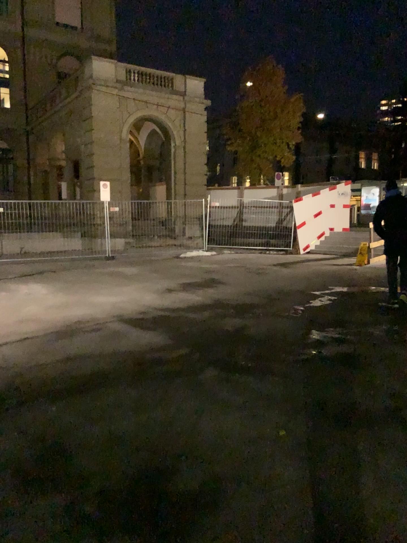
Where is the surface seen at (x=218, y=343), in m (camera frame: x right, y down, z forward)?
(0.17, 0.83, 4.81)

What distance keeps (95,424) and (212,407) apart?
826 mm

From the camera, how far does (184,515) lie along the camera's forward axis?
7.05ft

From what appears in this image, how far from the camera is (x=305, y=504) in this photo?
86.4 inches

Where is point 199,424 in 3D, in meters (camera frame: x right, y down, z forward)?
(-0.02, 1.06, 3.02)

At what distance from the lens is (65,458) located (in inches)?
104

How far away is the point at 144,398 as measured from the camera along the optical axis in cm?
347

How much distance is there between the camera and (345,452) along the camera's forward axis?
2.64 meters

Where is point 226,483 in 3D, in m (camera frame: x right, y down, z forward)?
(0.13, 1.14, 2.37)

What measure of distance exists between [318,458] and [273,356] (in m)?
1.81

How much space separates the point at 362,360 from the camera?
4152 millimetres

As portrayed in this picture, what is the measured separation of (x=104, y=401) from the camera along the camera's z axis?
136 inches

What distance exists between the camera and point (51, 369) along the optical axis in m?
4.18

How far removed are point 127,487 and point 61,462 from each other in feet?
1.59

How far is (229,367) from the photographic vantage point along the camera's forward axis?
413 centimetres
